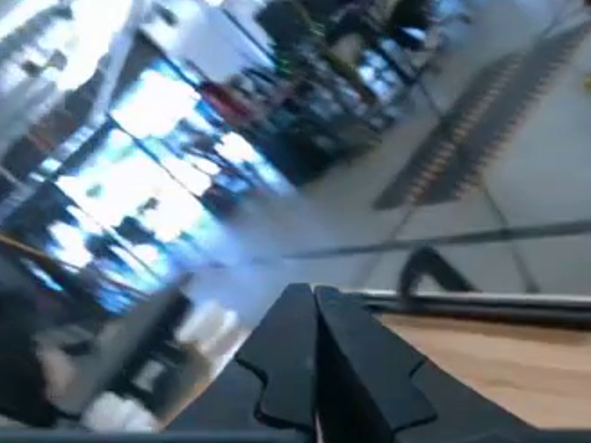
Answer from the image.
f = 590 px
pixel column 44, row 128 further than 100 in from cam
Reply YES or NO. YES.
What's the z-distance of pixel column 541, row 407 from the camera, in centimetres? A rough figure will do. Approximately 50 cm.
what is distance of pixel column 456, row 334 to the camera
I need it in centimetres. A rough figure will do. Approximately 66 cm.
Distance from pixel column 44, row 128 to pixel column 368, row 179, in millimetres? Approximately 2339 mm.
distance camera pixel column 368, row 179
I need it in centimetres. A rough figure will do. Approximately 383 cm.
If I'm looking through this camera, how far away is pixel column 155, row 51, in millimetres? Approximately 4527 mm.
